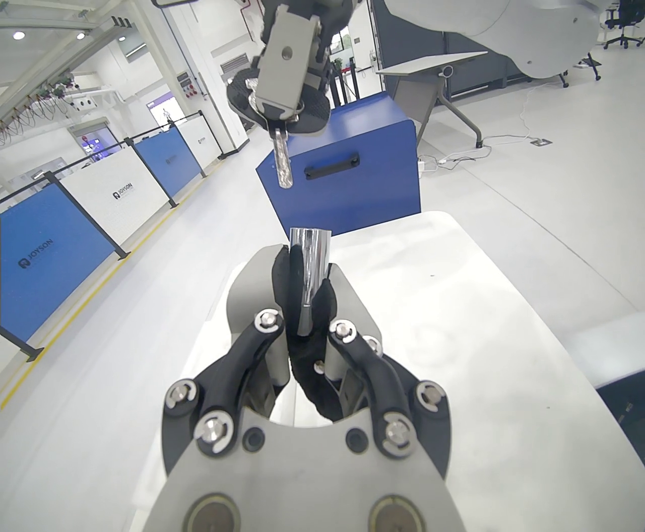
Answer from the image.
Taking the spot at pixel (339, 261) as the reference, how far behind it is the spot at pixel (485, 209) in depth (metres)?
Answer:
0.90 m
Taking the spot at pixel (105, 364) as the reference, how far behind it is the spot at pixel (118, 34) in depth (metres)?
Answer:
2.39 m
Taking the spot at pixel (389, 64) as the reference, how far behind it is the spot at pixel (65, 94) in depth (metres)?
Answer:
0.83 m
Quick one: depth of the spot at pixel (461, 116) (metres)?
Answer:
2.06 m
